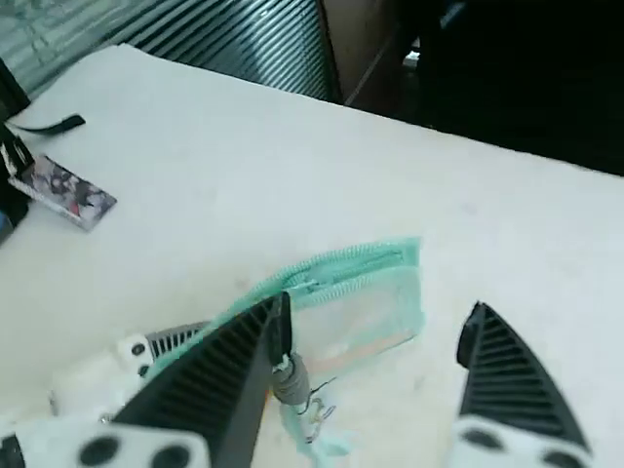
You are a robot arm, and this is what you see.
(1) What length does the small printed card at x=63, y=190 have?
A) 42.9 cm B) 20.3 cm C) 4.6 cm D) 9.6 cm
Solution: D)
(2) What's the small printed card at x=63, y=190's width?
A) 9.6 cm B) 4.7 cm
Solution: B)
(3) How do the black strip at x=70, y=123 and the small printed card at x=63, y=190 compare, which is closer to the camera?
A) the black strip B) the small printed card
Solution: B)
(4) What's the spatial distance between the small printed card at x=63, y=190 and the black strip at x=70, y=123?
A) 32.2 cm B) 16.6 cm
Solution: B)
